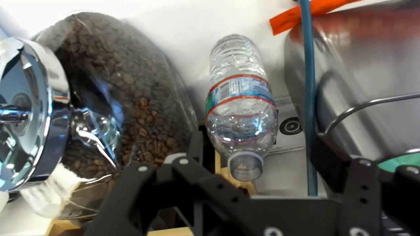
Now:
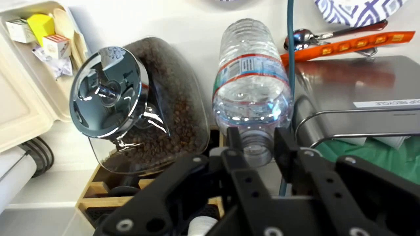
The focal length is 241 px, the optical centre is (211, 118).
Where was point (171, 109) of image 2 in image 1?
[131, 118]
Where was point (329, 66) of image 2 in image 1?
[362, 15]
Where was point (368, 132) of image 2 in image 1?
out of view
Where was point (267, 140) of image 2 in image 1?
moved
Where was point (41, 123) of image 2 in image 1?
out of view
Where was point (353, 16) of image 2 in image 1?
out of view
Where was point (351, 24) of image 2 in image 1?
out of view
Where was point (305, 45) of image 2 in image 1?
out of view
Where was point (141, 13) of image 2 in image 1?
out of view
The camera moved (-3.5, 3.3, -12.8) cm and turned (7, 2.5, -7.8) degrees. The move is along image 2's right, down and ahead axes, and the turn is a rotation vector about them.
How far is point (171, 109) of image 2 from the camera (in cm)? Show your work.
Match in image 1: (131, 118)
Lens distortion: small
With the camera's turn undone = (131, 118) rotated by (-7, -2.5, 7.8) degrees = (117, 136)
Shift in x = 117 − 171 = -54 px
Pixels from centre = 117 − 211 = -94 px
Depth = (focal length × move right − pixels from centre × move ahead) / shift = (241 × (-3.5) − (-94) × (-12.8)) / (-54) = (-843.5 − 1203.2) / (-54) = -2046.7 / (-54) = 37.9 cm
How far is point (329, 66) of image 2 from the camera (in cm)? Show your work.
Match in image 1: (362, 15)
Lens distortion: small
With the camera's turn undone = (362, 15) rotated by (-7, -2.5, 7.8) degrees = (352, 69)
Shift in x = 352 − 329 = 23 px
Pixels from centre = 352 − 211 = 141 px
Depth = (focal length × move right − pixels from centre × move ahead) / shift = (241 × (-3.5) − 141 × (-12.8)) / 23 = (-843.5 − (-1804.8)) / 23 = 961.3 / 23 = 41.8 cm
